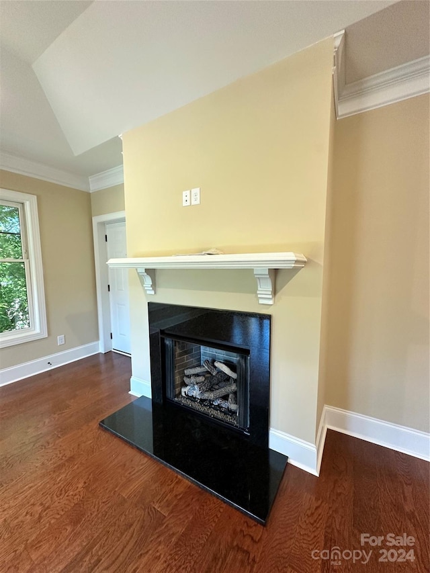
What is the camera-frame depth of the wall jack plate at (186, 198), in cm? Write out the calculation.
Edges: (186, 190), (186, 206)
Physical span across the line of sight ≈ 12.1 cm
Span in pixels = 206 − 190 = 16 px
Focal length ≈ 230 px
Depth = focal length × physical span ÷ span in pixels = 230 × 12.1 ÷ 16 = 173.9 cm
